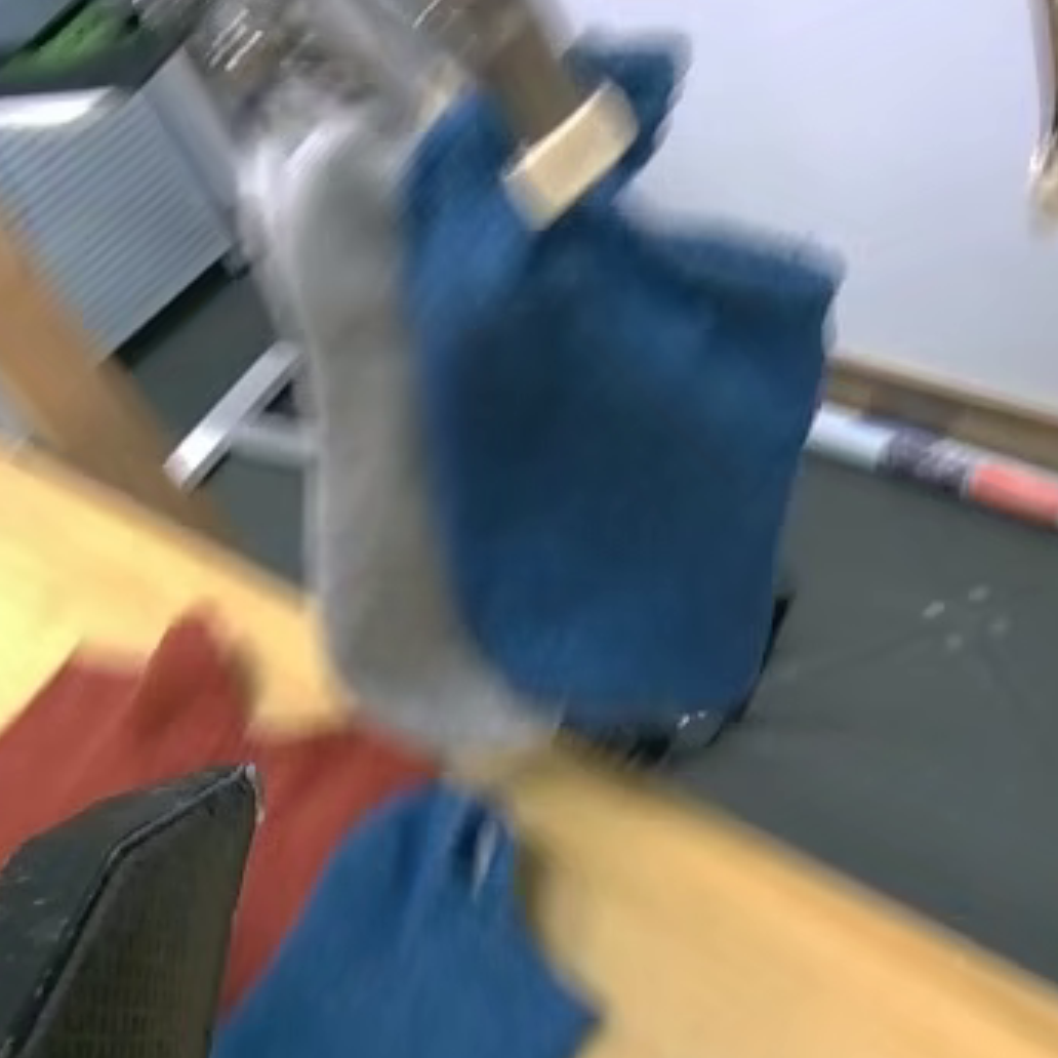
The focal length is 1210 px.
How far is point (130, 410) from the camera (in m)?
0.560
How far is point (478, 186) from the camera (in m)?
0.219
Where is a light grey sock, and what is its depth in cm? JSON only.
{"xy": [413, 672], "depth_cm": 32.8}
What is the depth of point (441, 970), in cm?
31.6
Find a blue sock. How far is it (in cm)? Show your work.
Pixel: (619, 367)
Edges: (421, 415), (826, 359)
Apparent size = sqrt((826 - 421)**2 + (415 - 359)**2) = 409 px
Physical size ~ 8.4 cm
Depth = focal length * physical size / apparent size = 1210 * 8.4 / 409 = 24.9 cm
